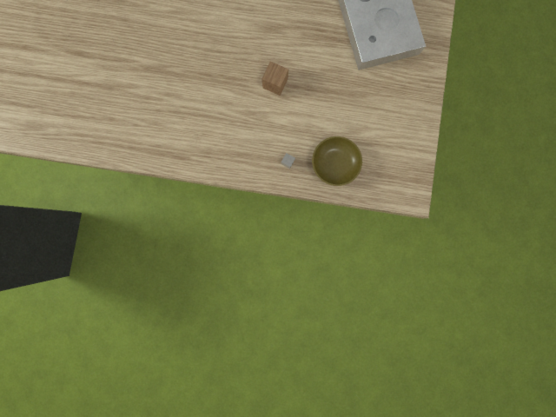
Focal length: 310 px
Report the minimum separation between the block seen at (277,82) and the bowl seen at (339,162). Approx. 12.2 centimeters
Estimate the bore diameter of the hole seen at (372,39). Approx. 1.4 centimeters
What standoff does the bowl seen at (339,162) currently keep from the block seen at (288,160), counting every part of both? Approx. 3.1 centimeters
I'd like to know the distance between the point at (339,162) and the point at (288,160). Approx. 9.7 centimeters
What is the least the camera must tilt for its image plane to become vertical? Approx. 86 deg
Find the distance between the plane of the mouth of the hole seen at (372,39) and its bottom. Approx. 0.8 centimeters
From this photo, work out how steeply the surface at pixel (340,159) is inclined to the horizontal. Approx. 0 deg
